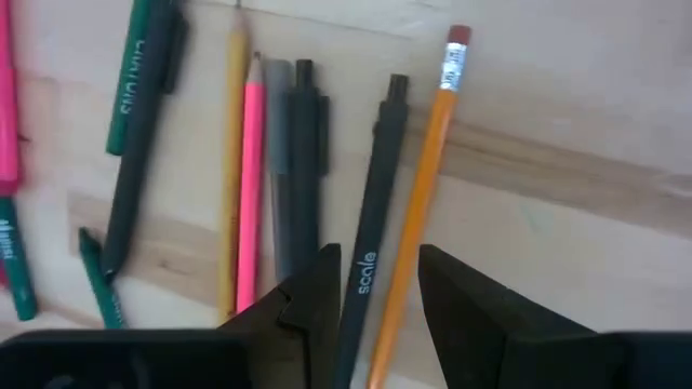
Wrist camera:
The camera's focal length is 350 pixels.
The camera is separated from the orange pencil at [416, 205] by 0.131 m.
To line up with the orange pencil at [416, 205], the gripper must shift right.
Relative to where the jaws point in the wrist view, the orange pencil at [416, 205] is 0.007 m up.
